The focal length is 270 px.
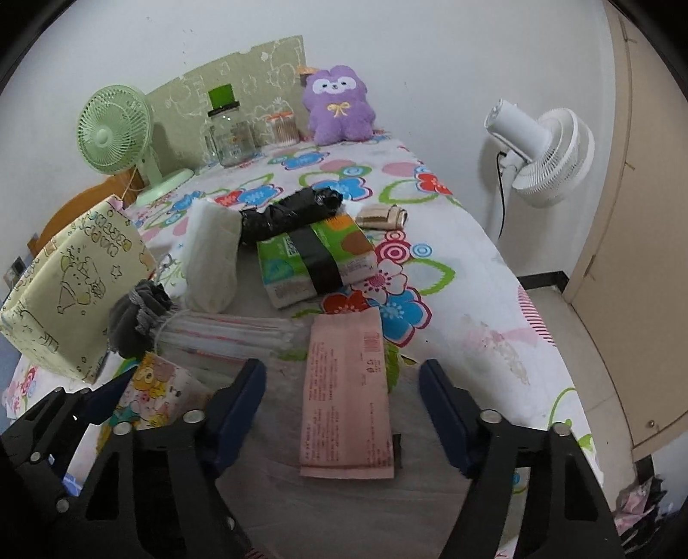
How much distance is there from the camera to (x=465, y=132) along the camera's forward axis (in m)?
0.57

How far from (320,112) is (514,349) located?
52.7 cm

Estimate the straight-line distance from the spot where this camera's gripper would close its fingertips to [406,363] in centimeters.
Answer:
3.2

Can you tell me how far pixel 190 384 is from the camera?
111 mm

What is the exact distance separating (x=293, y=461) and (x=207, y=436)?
5.2 cm

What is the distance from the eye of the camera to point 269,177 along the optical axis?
14.73 inches

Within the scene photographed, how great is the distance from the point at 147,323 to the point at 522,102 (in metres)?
0.93

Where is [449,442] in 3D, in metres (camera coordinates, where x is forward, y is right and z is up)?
(0.074, 0.036, -0.050)

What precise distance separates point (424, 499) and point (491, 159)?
83.8 centimetres

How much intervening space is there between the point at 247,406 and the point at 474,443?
0.266 feet

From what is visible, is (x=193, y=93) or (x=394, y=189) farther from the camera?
(x=193, y=93)

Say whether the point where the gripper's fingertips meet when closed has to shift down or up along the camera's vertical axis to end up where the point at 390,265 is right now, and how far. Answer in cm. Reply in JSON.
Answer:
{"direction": "up", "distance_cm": 5.7}

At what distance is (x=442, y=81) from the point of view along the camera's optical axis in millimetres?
475

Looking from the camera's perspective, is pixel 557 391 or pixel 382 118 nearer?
pixel 557 391

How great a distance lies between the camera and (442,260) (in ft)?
0.59

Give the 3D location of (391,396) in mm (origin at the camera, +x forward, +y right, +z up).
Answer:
(120, 24, -49)

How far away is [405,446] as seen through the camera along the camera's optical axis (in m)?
0.10

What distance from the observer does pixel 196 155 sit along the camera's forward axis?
58.4 cm

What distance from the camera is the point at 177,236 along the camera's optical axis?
0.29m

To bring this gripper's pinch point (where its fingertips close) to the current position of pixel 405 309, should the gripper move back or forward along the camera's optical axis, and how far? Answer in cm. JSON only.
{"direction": "forward", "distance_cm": 2.7}

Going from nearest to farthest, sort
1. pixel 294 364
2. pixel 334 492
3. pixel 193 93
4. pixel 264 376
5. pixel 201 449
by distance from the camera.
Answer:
pixel 201 449 < pixel 334 492 < pixel 264 376 < pixel 294 364 < pixel 193 93

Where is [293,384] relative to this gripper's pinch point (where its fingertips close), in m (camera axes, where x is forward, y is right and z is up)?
(0.003, -0.027, -0.010)

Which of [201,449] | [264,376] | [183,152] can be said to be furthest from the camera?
[183,152]

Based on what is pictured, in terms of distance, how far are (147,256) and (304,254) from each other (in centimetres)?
19.5

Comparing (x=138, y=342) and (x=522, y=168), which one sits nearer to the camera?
(x=138, y=342)

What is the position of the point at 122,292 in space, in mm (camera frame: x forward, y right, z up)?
(189, -209, 2)

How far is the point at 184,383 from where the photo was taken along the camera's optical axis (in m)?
0.11
